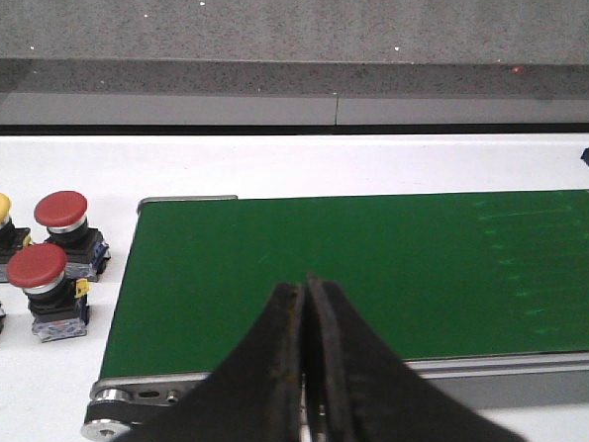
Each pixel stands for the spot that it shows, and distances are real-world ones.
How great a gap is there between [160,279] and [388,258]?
0.16m

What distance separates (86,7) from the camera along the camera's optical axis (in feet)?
1.94

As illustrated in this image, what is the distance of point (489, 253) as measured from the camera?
358 millimetres

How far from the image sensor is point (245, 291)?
332mm

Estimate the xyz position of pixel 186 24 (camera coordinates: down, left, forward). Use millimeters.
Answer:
(-229, 126, 562)

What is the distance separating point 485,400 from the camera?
0.34 meters

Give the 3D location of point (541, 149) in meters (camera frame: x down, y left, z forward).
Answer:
(-0.083, -0.287, 0.560)

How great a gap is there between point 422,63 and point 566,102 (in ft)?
0.63

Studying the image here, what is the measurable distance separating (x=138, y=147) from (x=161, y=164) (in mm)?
44

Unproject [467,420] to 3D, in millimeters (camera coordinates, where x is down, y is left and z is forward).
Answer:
(25, -22, 62)

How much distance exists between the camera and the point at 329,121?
57.3 cm

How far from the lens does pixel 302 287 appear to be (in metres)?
0.12

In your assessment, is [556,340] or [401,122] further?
[401,122]

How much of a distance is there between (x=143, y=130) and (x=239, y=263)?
29.7 centimetres

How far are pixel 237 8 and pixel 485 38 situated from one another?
11.82 inches

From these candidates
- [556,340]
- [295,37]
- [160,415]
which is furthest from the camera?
[295,37]

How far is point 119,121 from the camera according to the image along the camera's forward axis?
56.4 cm

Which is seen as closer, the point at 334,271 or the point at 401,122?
the point at 334,271

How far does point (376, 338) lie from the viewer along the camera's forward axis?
3.40 inches

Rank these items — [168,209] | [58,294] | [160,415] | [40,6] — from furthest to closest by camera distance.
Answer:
[40,6] → [168,209] → [58,294] → [160,415]

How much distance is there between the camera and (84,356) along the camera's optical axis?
0.37 metres

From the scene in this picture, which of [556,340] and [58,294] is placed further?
[58,294]

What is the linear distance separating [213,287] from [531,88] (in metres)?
0.43
